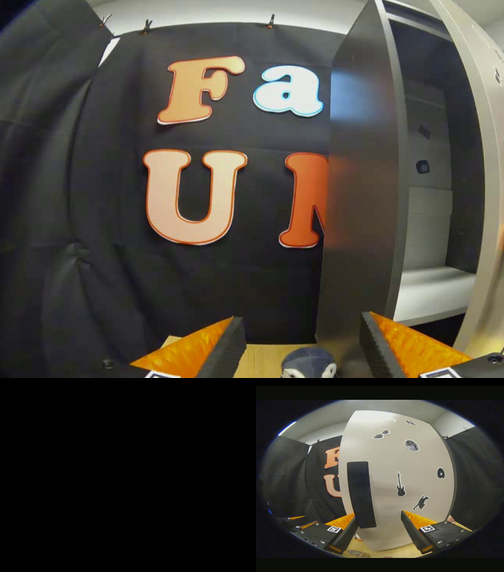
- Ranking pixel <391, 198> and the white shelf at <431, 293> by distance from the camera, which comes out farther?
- the white shelf at <431, 293>
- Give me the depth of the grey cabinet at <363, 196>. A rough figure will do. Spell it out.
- thirty-six centimetres
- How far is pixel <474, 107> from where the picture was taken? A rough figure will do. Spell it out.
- forty-five centimetres
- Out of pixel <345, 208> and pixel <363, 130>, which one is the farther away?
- pixel <345, 208>
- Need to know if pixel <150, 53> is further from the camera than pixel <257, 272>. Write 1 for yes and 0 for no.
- 1
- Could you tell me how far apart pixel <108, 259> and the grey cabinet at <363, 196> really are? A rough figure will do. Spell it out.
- seventy-eight centimetres
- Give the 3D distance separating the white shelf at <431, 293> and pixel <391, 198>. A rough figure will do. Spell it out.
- twenty-five centimetres
